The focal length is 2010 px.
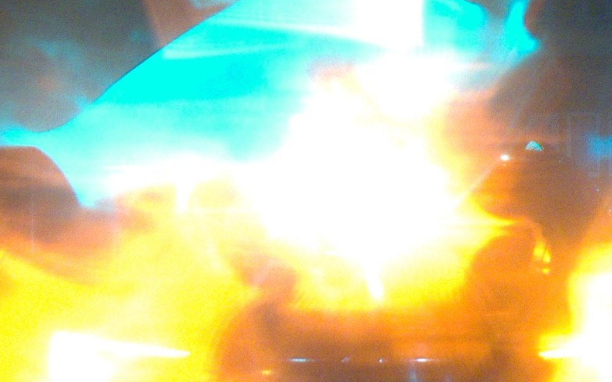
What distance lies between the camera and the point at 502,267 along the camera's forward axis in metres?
4.59

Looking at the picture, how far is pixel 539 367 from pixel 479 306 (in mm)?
202

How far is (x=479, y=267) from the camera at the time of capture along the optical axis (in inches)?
185

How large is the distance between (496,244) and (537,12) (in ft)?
146

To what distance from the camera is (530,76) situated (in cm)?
4895

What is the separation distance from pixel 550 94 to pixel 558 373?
4452 cm

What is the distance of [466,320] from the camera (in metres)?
4.71

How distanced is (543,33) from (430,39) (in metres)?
2.83

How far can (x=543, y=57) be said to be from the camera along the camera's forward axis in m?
48.8

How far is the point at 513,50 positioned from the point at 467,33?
1.26m

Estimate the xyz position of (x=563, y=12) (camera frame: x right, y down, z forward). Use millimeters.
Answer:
(6271, -4334, 48733)

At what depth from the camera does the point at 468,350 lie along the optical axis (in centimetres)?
474

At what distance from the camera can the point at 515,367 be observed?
4725mm

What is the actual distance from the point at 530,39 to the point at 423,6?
2823mm

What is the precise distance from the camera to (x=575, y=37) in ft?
159

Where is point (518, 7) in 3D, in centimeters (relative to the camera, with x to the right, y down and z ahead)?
(519, -445, 4886)

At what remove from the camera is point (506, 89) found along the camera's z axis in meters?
49.1

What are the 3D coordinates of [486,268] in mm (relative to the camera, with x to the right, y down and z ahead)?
(417, 177, 4611)
